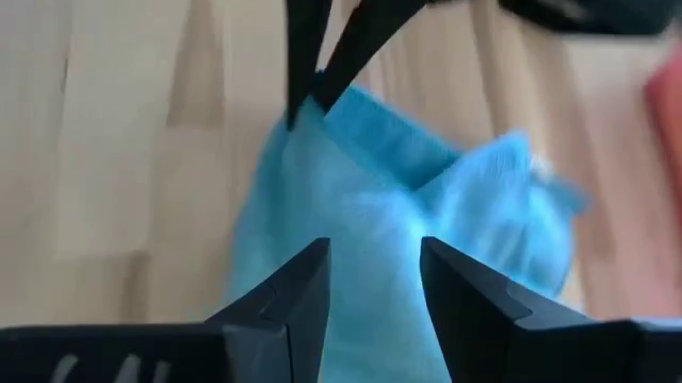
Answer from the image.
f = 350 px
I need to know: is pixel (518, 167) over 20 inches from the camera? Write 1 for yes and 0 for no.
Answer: 0
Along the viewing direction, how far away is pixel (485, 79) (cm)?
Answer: 26.0
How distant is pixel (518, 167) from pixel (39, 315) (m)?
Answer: 0.279
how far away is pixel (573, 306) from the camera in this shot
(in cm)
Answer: 23.2
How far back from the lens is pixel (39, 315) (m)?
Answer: 0.161
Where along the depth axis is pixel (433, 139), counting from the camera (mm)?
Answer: 227
